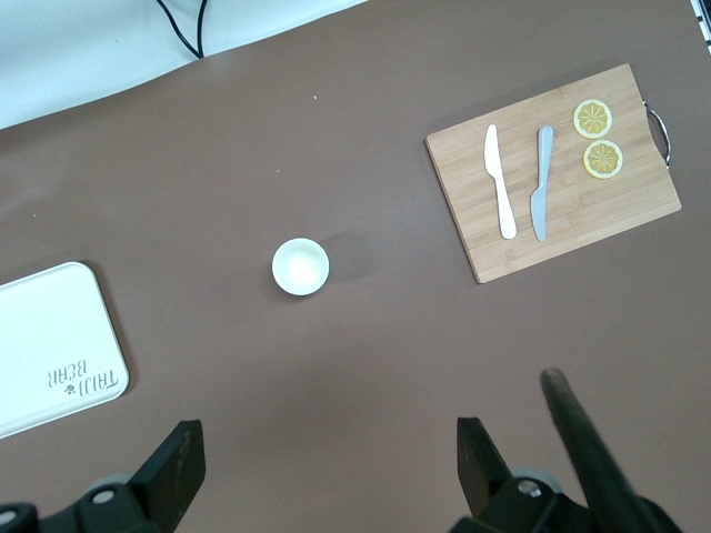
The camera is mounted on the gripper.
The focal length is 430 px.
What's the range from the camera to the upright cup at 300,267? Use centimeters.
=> 59.0 cm
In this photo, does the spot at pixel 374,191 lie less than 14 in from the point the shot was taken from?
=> No
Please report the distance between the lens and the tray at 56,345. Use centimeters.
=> 65.6 cm
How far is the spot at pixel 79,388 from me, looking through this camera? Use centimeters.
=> 65.5 cm
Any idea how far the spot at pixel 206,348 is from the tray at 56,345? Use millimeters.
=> 232 mm
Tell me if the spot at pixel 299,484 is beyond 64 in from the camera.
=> No
